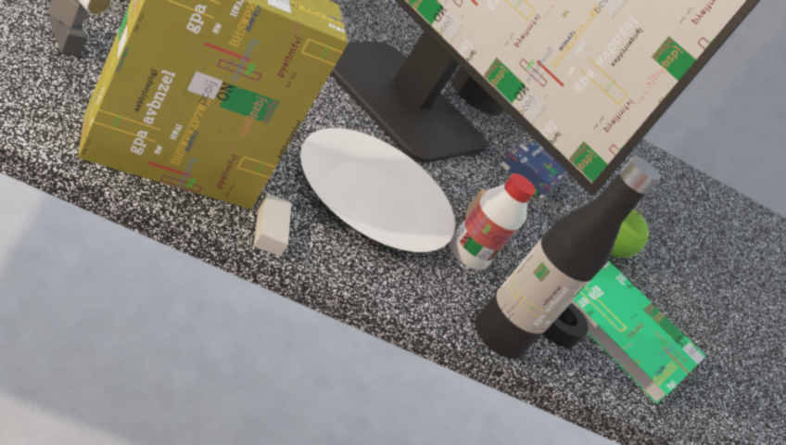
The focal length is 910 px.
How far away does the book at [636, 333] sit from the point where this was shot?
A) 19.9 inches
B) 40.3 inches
B) 40.3 inches
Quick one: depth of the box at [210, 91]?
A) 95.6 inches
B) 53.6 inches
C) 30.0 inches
C) 30.0 inches
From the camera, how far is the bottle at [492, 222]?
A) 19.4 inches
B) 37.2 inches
B) 37.2 inches
